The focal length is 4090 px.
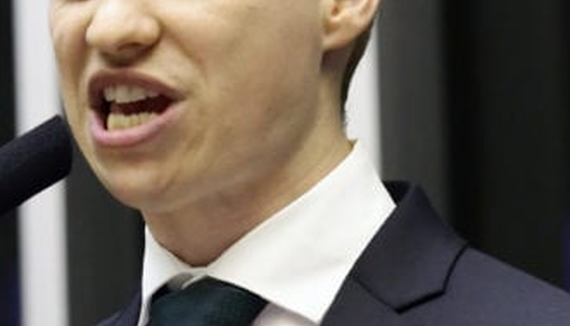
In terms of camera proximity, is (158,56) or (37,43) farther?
(37,43)

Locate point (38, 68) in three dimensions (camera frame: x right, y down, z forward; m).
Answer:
(-0.45, -0.18, 7.53)

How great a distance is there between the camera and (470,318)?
306 centimetres

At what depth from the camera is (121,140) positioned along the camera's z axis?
3091 millimetres

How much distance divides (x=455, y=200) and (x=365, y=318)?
167 inches

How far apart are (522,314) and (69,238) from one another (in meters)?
4.46

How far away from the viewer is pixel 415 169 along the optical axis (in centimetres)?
725

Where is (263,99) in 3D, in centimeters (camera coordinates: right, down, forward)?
(-2, -5, 312)

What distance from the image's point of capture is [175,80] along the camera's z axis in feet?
10.0

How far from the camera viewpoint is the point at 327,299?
317cm

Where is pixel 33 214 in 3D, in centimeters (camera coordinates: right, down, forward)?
(-46, 9, 744)

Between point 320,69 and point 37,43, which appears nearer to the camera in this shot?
point 320,69

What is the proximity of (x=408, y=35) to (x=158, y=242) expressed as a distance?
393 centimetres

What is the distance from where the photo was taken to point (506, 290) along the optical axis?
10.2 feet

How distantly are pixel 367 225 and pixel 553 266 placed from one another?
4.00m

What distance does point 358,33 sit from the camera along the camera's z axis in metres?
3.28

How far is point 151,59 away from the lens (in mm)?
3072

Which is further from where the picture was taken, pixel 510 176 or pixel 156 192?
pixel 510 176

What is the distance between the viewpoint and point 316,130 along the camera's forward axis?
3.23 metres

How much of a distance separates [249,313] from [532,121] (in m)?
4.09

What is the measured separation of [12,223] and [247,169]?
175 inches
